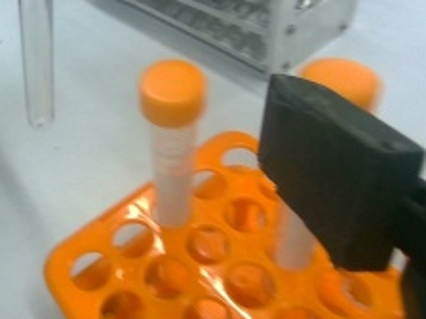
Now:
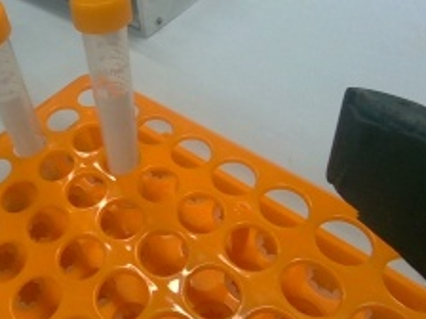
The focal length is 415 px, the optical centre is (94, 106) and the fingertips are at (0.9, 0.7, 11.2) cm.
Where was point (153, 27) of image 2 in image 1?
[278, 70]
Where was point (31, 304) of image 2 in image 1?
out of view
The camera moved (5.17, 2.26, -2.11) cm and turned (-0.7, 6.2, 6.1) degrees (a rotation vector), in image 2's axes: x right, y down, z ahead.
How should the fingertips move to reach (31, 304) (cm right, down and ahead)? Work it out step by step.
Match in image 1: out of view, so can't triangulate
Estimated depth ≈ 15.5 cm
Right of the camera = (x − centre x) × depth ÷ focal length = (31 − 94) × 15.5 ÷ 415 = -2.4 cm
Down from the camera = (y − centre y) × depth ÷ focal length = (304 − 106) × 15.5 ÷ 415 = 7.4 cm
Offset = (right, down, depth) − fingertips = (-2.4, 7.4, 15.5) − (0.9, 0.7, 11.2) = (-3.3, 6.7, 4.3) cm
Would the fingertips close on that exact spot? no
